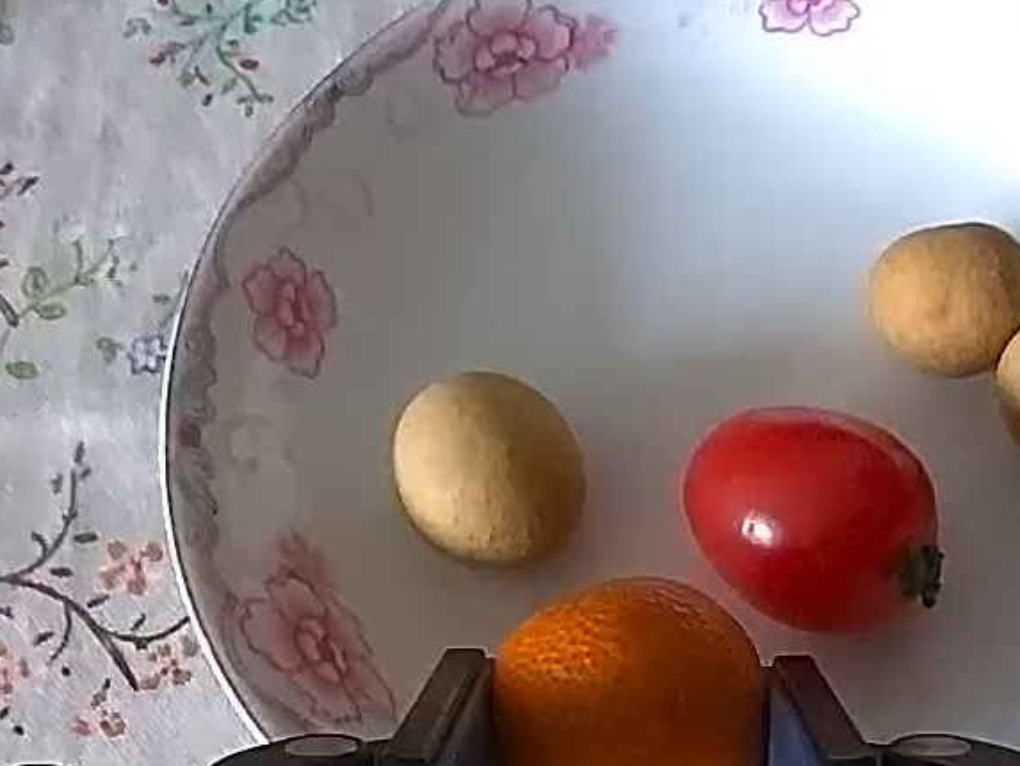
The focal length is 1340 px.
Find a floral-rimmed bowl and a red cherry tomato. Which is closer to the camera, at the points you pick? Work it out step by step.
Floral-rimmed bowl: at (622, 170), depth ≈ 23.4 cm
Red cherry tomato: at (809, 508), depth ≈ 17.2 cm
Compare the depths: 17.2 < 23.4
Closer to the camera: red cherry tomato
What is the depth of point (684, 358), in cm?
21.5
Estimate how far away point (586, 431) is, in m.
0.208
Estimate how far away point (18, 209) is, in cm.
25.8
